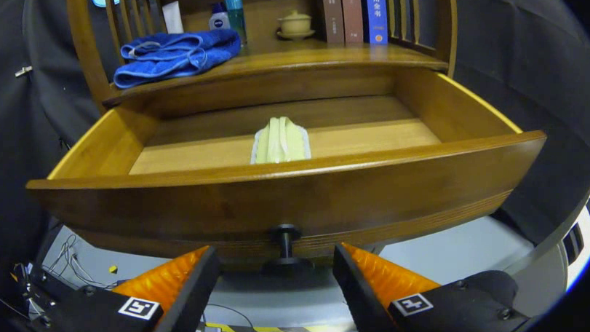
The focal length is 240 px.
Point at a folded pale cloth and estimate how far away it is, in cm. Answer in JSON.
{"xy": [281, 140], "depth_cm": 27.8}
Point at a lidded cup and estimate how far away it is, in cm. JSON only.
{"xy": [295, 24], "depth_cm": 44.3}
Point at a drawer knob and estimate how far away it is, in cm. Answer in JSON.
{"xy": [286, 246], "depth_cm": 13.9}
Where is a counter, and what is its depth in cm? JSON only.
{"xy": [314, 57], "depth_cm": 30.5}
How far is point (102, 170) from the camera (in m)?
0.256
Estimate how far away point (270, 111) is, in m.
0.412
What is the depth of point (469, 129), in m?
0.217
